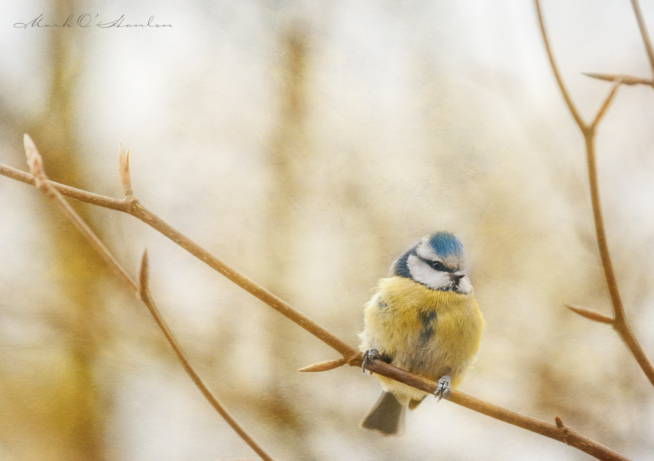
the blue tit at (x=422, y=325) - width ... 6 centimeters.
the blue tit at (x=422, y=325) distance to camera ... 26 centimeters.
